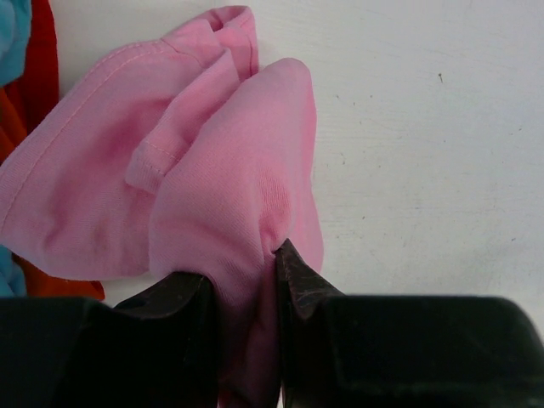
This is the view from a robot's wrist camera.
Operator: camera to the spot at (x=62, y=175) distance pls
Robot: 7.3 in
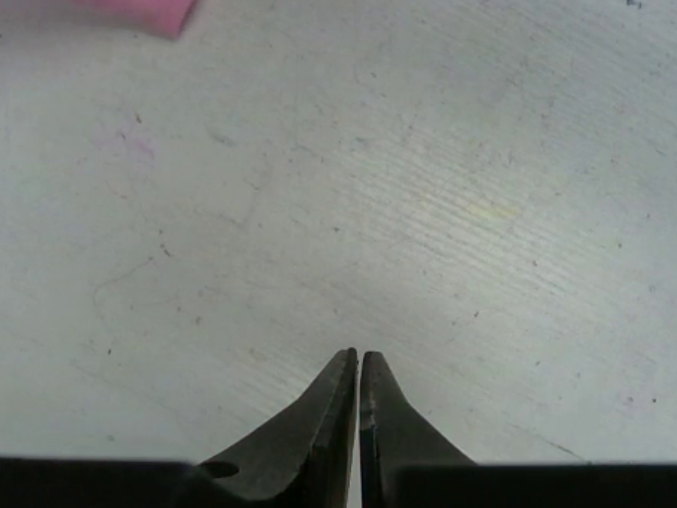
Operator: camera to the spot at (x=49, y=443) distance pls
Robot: 10.3 in
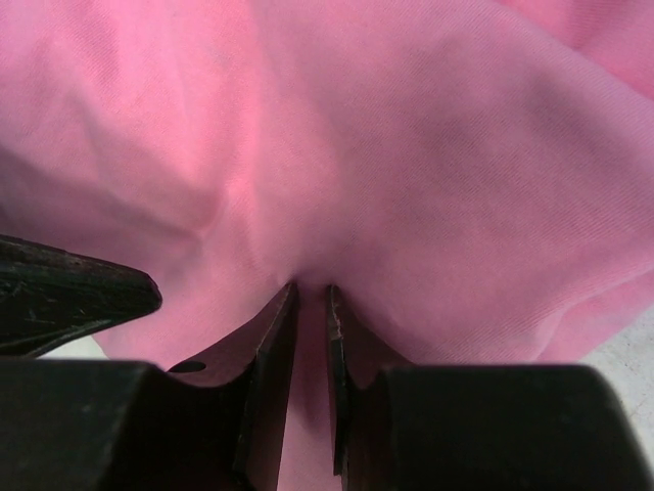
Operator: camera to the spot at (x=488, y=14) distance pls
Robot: 4.0 in
